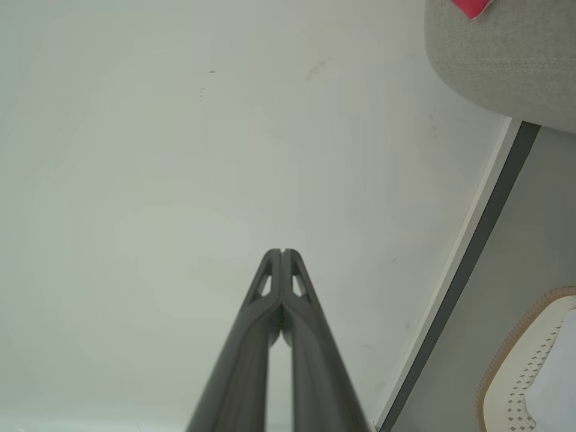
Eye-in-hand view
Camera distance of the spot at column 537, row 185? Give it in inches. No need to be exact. roughly 21 in
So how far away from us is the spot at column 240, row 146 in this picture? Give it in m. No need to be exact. roughly 0.53 m
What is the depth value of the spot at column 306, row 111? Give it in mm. roughly 516 mm
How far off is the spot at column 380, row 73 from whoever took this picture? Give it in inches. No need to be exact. roughly 20 in
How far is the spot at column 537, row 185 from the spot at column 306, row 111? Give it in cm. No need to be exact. roughly 45 cm
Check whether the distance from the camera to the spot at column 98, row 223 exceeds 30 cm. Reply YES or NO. YES
